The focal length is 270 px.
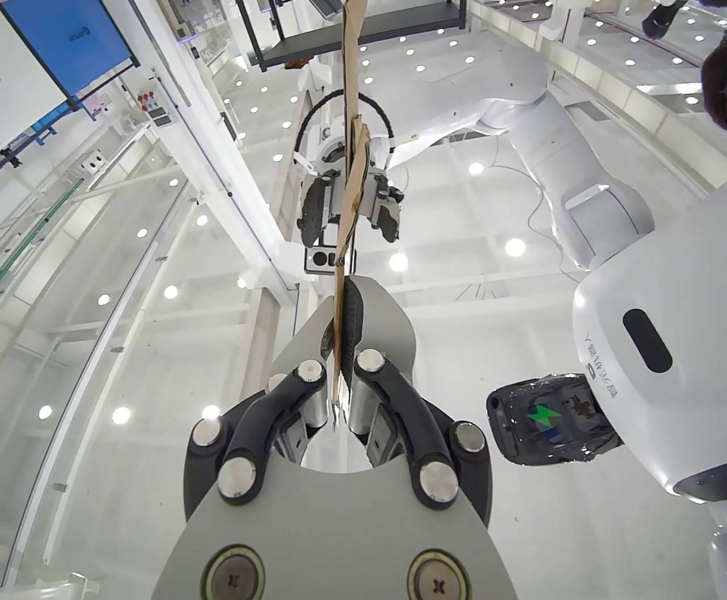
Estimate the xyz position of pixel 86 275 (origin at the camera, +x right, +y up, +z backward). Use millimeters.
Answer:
(-3718, 249, -3620)

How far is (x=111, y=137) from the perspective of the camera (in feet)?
11.682

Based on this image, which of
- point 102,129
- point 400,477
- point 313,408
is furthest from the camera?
point 102,129

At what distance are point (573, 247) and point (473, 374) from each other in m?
2.504

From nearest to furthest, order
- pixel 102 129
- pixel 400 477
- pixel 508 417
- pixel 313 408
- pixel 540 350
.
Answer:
1. pixel 400 477
2. pixel 313 408
3. pixel 508 417
4. pixel 540 350
5. pixel 102 129

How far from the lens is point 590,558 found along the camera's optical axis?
1640mm

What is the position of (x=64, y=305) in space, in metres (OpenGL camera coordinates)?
(-3.809, -0.160, -3.390)

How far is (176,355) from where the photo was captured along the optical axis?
3228mm

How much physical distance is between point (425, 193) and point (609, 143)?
2302mm

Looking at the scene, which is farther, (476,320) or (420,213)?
(420,213)

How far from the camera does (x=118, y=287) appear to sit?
3.600 meters

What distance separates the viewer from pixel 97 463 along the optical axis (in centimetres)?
275.8

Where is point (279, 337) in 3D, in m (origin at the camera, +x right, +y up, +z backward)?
(-0.932, -0.562, -3.389)

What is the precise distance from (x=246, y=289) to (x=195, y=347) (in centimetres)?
90.8

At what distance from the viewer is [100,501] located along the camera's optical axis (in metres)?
2.572

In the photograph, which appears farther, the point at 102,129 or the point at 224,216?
the point at 102,129

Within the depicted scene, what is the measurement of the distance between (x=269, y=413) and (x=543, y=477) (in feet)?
8.867

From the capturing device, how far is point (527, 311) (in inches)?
109.83

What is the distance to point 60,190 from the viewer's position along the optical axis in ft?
10.096

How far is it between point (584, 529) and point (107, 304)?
5431mm

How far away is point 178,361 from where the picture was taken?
3.190 m

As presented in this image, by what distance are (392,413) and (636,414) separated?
1.149 ft

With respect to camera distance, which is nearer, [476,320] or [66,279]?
[476,320]
